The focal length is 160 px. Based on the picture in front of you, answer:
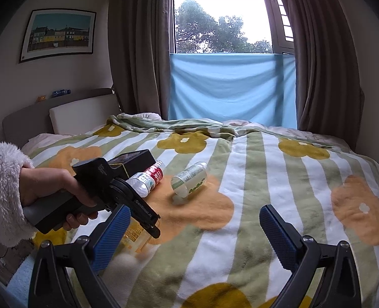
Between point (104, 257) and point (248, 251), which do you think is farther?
point (248, 251)

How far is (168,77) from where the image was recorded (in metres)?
1.103

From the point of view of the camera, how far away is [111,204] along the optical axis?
6.13 inches

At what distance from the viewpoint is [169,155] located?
594 millimetres

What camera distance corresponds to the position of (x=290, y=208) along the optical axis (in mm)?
275

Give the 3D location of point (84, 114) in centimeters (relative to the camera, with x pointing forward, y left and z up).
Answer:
(91.0, 77.1, 30.2)

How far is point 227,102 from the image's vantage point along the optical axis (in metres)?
1.075

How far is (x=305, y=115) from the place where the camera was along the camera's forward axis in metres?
0.754

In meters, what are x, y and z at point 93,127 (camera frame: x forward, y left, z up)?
(0.979, 0.717, 0.206)

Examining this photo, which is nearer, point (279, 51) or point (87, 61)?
point (279, 51)

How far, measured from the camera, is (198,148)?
616mm

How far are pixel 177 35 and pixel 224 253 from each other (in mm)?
1504

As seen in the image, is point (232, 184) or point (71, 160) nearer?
point (232, 184)

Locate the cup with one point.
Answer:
(140, 236)

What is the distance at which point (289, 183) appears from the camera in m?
0.357

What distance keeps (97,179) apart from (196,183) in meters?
0.260

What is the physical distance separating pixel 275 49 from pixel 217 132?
2.795 ft

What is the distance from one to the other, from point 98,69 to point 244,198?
151.8cm
